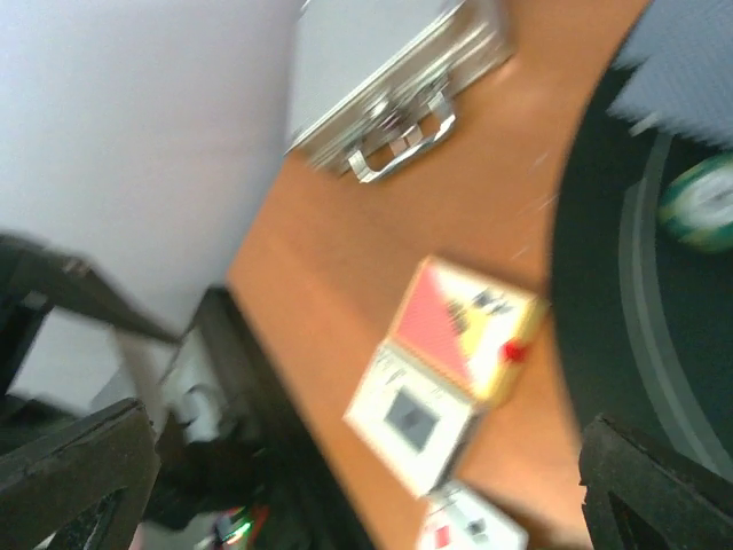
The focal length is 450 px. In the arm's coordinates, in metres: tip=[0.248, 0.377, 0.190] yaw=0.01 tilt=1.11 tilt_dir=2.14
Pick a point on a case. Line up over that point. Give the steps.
Case: pixel (380, 63)
Spot straight below the gripper: (654, 456)
Error right in the picture ≈ -0.108 m
Error up in the picture ≈ 0.282 m
Picture right, in the arm's axes = (cos(yaw), sin(yaw)) = (cos(0.01), sin(0.01)) = (1.000, 0.010)
Picture up, in the arm's axes = (-sin(yaw), cos(yaw)) = (-0.010, 1.000)
Move = error right × picture right + error up × picture up = -0.108 × (1.000, 0.010) + 0.282 × (-0.010, 1.000) = (-0.111, 0.281) m
Target = tip + move = (0.248, 0.377) + (-0.111, 0.281) = (0.137, 0.658) m
Length of the move = √((-0.111)² + 0.281²) = 0.302 m
Lined up before the move (within 0.02 m)? 0.302 ≥ 0.02, so no
